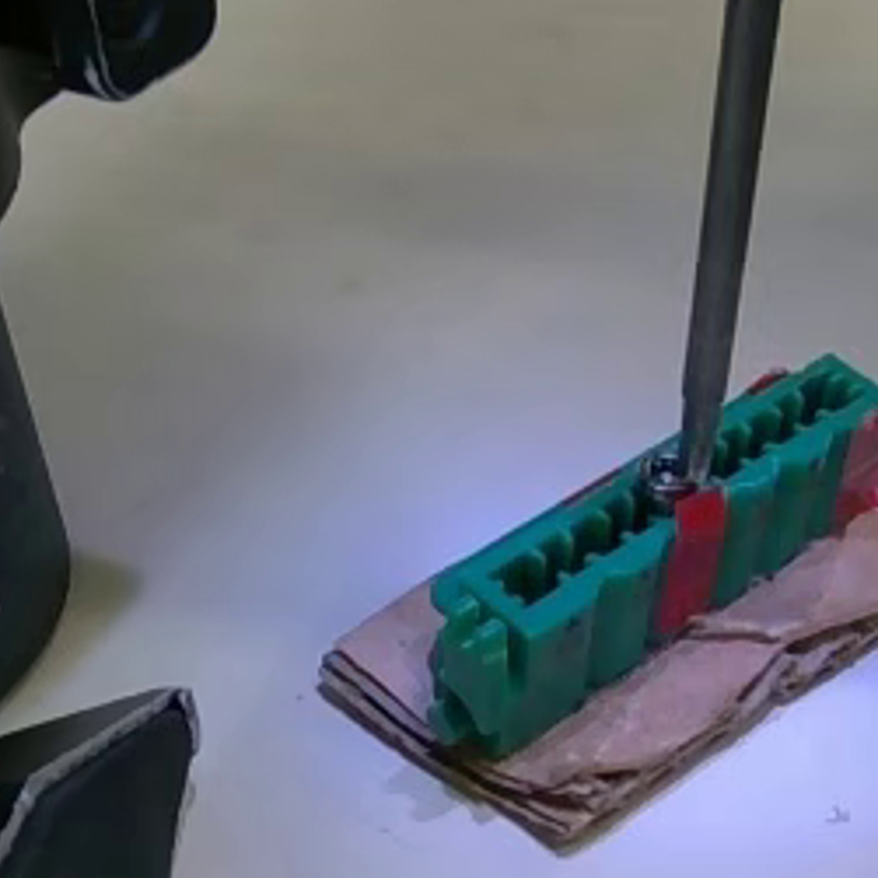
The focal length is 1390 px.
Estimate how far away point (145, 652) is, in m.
0.119
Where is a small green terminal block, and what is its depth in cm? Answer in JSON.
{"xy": [599, 582], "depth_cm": 10.3}
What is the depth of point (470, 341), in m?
0.151
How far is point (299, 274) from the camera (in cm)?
16.0
